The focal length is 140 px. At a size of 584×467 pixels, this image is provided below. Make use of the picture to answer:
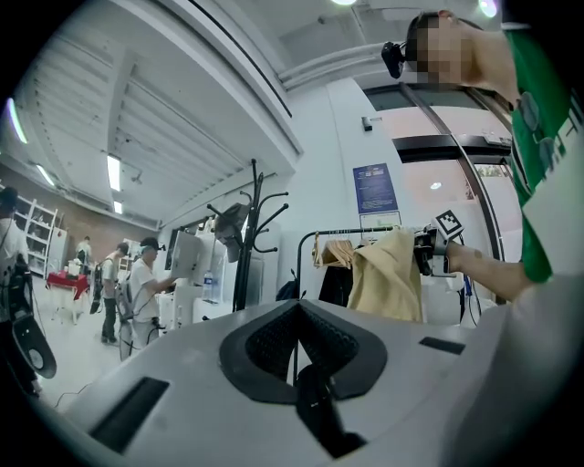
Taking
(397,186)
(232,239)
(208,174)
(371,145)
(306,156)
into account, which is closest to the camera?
(232,239)

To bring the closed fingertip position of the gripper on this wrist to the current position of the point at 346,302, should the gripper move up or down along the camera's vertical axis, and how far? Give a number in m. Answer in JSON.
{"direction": "down", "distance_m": 0.356}

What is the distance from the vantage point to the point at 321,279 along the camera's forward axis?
1003mm

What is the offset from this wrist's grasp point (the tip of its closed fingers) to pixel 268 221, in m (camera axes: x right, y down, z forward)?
(-0.113, -0.103, 0.465)

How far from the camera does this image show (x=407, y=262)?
0.722ft

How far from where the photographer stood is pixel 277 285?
1.167m

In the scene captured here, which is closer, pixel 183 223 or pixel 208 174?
pixel 208 174

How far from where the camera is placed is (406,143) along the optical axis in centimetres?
116.0

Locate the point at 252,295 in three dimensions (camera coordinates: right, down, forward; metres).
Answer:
(-0.277, 0.426, 0.861)

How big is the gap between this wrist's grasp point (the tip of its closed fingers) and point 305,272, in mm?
1016

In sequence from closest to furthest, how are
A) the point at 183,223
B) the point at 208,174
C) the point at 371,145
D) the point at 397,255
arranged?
the point at 397,255 → the point at 371,145 → the point at 208,174 → the point at 183,223

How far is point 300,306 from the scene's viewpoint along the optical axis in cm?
9.8

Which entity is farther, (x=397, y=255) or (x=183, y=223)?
(x=183, y=223)

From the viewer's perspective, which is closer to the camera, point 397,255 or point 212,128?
point 397,255

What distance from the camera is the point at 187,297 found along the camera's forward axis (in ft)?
2.772

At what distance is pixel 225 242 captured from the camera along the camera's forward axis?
57.5 cm

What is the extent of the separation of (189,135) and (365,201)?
1.994 meters

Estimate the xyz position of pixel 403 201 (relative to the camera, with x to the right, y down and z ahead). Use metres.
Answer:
(0.826, -0.239, 0.858)

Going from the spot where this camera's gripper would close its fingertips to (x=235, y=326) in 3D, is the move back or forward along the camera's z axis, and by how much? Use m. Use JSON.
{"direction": "back", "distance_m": 0.044}

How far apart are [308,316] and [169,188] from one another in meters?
3.400

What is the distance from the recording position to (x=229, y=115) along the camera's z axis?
837 mm

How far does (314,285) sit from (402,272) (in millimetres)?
874

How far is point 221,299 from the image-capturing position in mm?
854

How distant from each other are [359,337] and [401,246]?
0.864 feet

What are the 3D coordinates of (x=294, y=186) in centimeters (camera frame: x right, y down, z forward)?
(0.8, -49.6, 142.4)

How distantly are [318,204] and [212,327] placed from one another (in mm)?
1219

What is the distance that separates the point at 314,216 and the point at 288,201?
36.3cm
